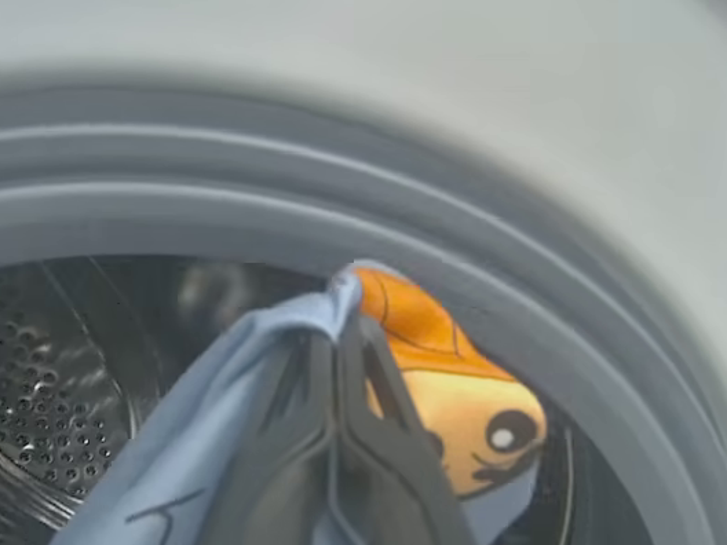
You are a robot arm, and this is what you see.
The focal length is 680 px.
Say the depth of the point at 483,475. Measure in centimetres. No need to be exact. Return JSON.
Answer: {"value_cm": 11}
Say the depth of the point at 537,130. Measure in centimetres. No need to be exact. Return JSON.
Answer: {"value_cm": 14}
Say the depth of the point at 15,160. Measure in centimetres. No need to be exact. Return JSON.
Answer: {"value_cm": 12}
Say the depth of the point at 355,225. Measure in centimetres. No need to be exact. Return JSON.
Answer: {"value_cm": 14}
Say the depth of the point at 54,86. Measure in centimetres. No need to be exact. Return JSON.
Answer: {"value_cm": 12}
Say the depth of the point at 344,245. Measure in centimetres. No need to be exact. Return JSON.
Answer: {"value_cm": 14}
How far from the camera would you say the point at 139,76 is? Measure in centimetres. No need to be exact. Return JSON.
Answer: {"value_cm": 12}
